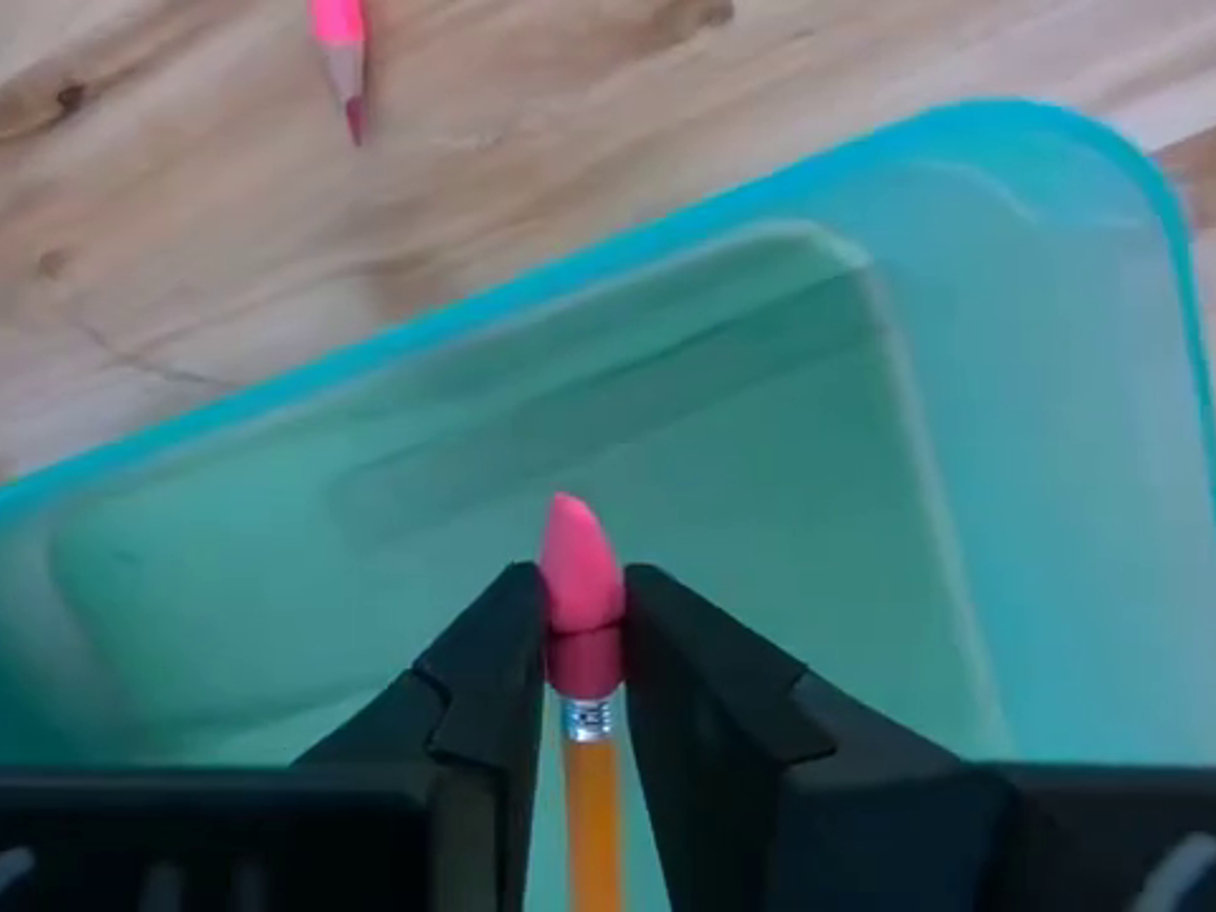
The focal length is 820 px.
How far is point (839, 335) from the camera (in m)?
0.142
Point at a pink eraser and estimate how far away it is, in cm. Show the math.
Pixel: (578, 566)
Endpoints: (571, 498), (589, 628)
Apparent size = √((589 − 571)² + (628 − 498)²) = 131 px
Real size ≈ 1.6 cm
Depth = focal length × real size ÷ apparent size = 820 × 1.6 ÷ 131 = 10.0 cm
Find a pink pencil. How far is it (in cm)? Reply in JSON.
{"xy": [348, 54], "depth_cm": 13.6}
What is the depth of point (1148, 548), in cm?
14.6
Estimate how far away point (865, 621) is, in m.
0.156
